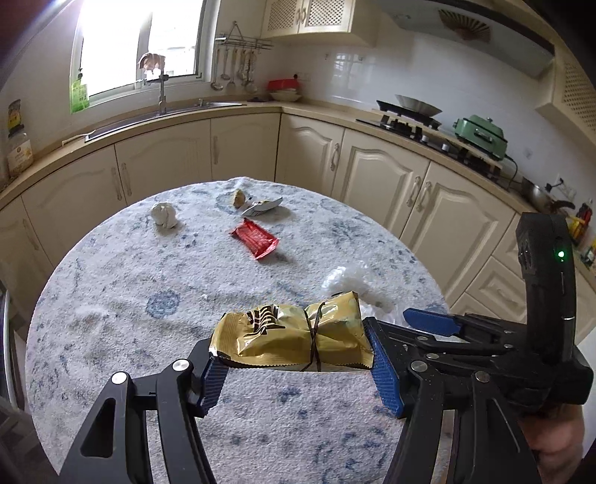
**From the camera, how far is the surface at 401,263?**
Roughly 308 mm

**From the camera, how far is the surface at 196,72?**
Roughly 1026 mm

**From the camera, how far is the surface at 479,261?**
Roughly 770 mm

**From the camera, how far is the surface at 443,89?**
Roughly 872 mm

